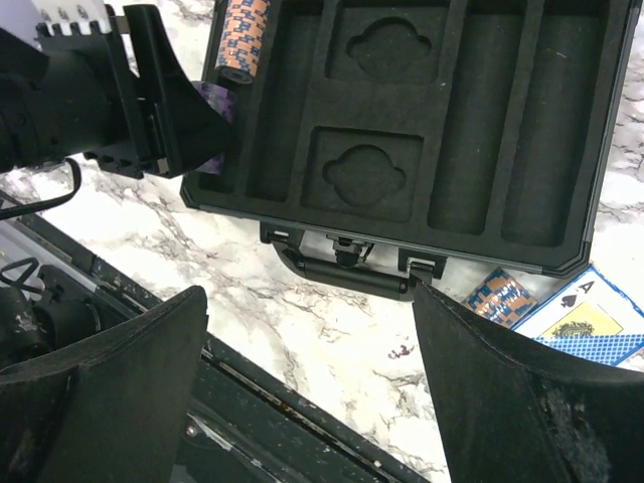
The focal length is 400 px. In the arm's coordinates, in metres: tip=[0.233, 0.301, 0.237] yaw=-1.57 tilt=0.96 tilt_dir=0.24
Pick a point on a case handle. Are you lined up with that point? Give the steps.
Case handle: pixel (347, 272)
Spot straight below the gripper: (396, 278)
Offset right in the picture: about -0.043 m
Offset up in the picture: about 0.006 m
Picture right, in the arm's axes = (cos(yaw), sin(yaw)) = (cos(-1.57), sin(-1.57)) = (0.001, -1.000)
Picture up, in the arm's axes = (-sin(yaw), cos(yaw)) = (1.000, 0.001)
Move = offset right * picture right + offset up * picture up = -0.043 * (0.001, -1.000) + 0.006 * (1.000, 0.001) = (0.006, 0.043) m
Target = tip + move = (0.233, 0.301) + (0.006, 0.043) = (0.239, 0.344) m
Length of the move = sqrt(0.006^2 + 0.043^2) = 0.043 m
Lined up (within 0.02 m)? 0.043 >= 0.02, so no
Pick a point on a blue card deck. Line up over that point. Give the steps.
Blue card deck: pixel (584, 323)
Spot straight below the gripper: (396, 278)
Offset right in the picture: about 0.139 m
Offset up in the picture: about -0.035 m
Picture right, in the arm's axes = (cos(yaw), sin(yaw)) = (cos(-1.57), sin(-1.57)) = (0.001, -1.000)
Picture up, in the arm's axes = (-sin(yaw), cos(yaw)) = (1.000, 0.001)
Move = offset right * picture right + offset up * picture up = 0.139 * (0.001, -1.000) + (-0.035) * (1.000, 0.001) = (-0.035, -0.139) m
Target = tip + move = (0.233, 0.301) + (-0.035, -0.139) = (0.198, 0.162) m
Length of the move = sqrt((-0.035)^2 + (-0.139)^2) = 0.143 m
Lined up already (within 0.02 m)? 0.143 >= 0.02, so no
